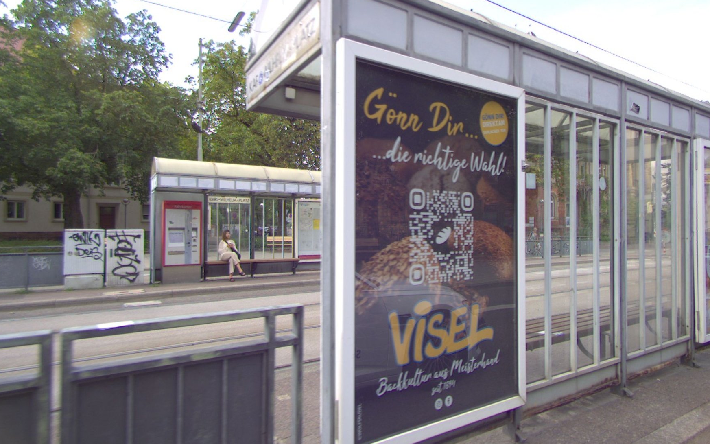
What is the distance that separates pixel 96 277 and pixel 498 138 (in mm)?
9723

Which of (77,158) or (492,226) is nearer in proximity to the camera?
(492,226)

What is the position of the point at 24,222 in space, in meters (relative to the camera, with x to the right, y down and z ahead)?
(-26.60, 0.02, 31.95)

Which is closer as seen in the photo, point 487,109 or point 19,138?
point 487,109

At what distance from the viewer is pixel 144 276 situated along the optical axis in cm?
1017

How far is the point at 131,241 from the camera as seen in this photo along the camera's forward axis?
31.2ft

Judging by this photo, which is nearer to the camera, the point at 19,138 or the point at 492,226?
the point at 492,226

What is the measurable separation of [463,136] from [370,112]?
66 cm

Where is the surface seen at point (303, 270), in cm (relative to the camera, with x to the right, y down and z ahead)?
(-145, 131, 1132)

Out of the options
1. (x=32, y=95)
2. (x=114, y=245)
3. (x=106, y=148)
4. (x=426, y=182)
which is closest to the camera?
(x=426, y=182)

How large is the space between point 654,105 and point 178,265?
977 cm

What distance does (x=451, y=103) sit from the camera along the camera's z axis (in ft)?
7.26

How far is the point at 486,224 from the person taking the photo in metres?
2.40

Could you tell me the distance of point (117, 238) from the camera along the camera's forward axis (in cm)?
938

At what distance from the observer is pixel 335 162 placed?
5.64ft

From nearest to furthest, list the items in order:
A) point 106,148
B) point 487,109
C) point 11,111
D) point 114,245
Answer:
point 487,109 < point 114,245 < point 11,111 < point 106,148

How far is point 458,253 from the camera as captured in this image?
2.29 meters

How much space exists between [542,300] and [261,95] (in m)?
6.93

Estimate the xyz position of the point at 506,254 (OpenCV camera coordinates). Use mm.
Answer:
(922, 188, 2450)

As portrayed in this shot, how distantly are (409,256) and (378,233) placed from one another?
0.25 m

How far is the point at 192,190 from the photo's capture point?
10.5 metres

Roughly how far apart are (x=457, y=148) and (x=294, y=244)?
33.2 feet

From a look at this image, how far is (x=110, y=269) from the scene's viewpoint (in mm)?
9295
